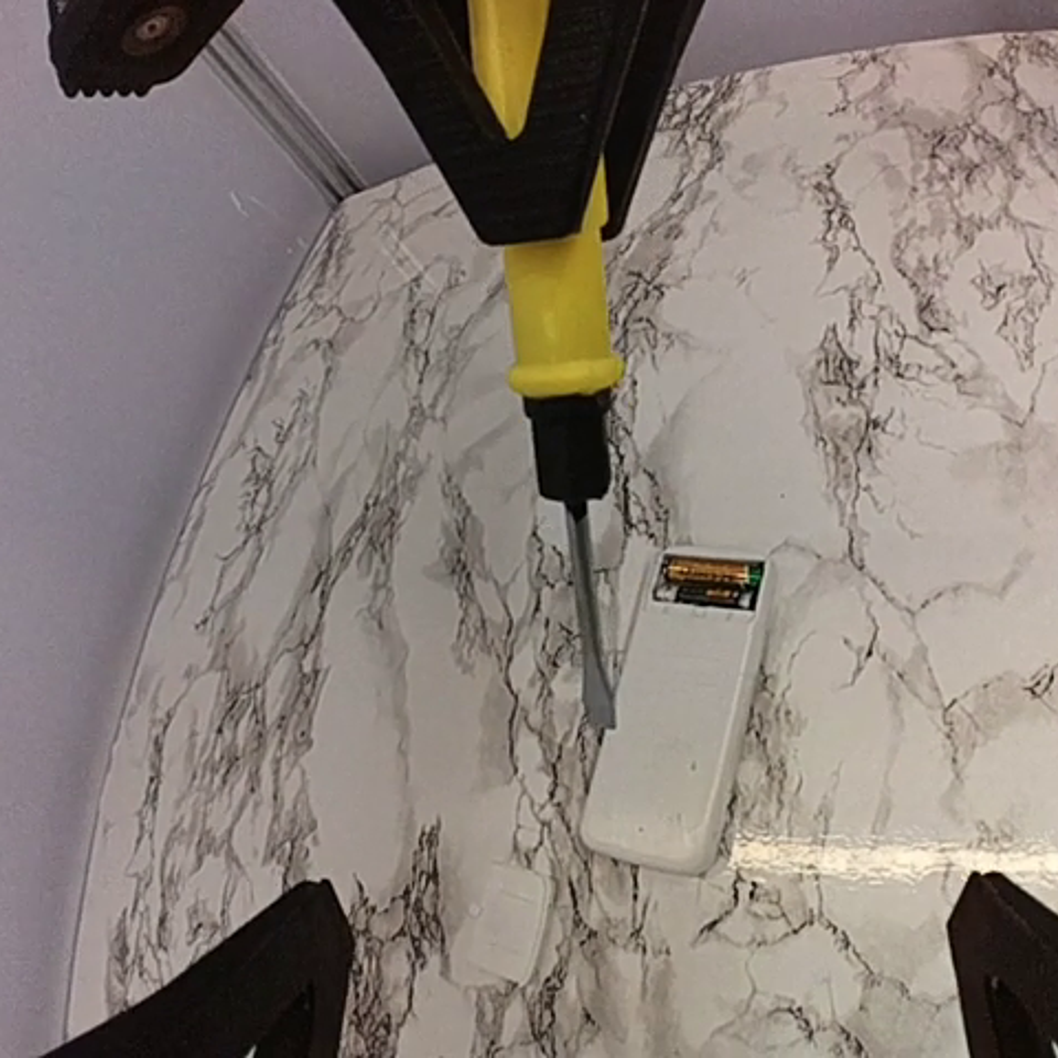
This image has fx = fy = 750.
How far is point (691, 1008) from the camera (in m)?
0.242
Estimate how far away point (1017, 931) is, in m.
0.074
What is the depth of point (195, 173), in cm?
53.9
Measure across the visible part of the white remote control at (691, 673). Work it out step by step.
True span ≈ 12.8 cm
Opposite edges: (641, 863), (722, 556)
Apparent span = √((722 − 641)² + (863 − 556)²) = 318 px
